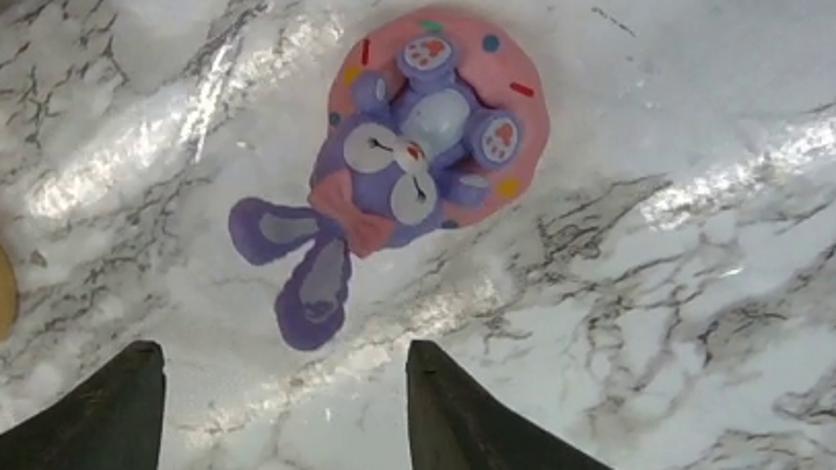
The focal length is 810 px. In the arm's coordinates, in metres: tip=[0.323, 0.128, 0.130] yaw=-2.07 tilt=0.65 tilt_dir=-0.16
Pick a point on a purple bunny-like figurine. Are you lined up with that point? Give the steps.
Purple bunny-like figurine: pixel (419, 149)
Spot straight below the gripper: (385, 226)
Error right in the picture ≈ 0.015 m
Error up in the picture ≈ 0.030 m
Picture right, in the arm's axes = (cos(yaw), sin(yaw)) = (cos(-2.07), sin(-2.07)) = (-0.479, -0.878)
Picture up, in the arm's axes = (-sin(yaw), cos(yaw)) = (0.878, -0.479)
Move = error right × picture right + error up × picture up = 0.015 × (-0.479, -0.878) + 0.030 × (0.878, -0.479) = (0.019, -0.028) m
Target = tip + move = (0.323, 0.128) + (0.019, -0.028) = (0.342, 0.100) m
Distance to move = √(0.019² + (-0.028)²) = 0.034 m
Lined up (within 0.02 m)? 0.034 ≥ 0.02, so no
